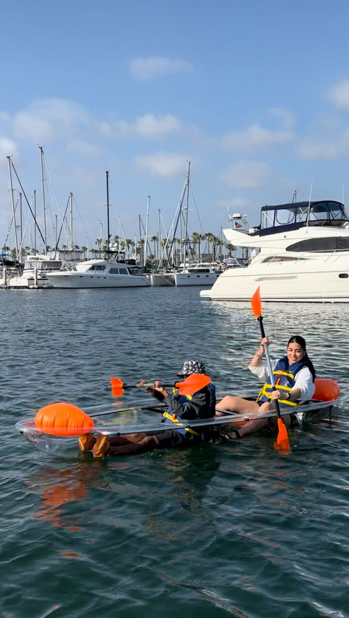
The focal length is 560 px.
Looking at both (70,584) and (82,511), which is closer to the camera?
(70,584)

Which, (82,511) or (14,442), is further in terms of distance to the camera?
(14,442)

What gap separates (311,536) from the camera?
6.10 metres

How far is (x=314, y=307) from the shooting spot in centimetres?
3236

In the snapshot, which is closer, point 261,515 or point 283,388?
point 261,515

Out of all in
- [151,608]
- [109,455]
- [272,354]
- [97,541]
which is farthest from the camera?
[272,354]

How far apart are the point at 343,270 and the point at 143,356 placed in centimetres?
1773

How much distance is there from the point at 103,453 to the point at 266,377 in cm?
374

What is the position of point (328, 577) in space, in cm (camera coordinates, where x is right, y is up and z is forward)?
(145, -254, 530)

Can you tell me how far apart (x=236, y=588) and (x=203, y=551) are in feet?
2.31

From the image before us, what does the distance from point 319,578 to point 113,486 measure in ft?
10.2

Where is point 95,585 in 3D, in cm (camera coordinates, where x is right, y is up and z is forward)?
(-74, -259, 521)

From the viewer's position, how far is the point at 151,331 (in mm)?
26913

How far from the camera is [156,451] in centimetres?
880

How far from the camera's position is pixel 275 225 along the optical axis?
36.4 m

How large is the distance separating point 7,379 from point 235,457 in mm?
8466

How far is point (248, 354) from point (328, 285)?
15969 mm

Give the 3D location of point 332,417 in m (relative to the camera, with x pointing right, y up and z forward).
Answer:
(2.99, -2.05, 10.62)

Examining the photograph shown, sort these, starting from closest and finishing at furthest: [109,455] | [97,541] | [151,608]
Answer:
[151,608] → [97,541] → [109,455]

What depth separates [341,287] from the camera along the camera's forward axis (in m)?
32.7

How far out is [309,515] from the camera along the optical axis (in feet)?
21.6

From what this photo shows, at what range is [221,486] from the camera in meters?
7.49

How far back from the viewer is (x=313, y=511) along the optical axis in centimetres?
670
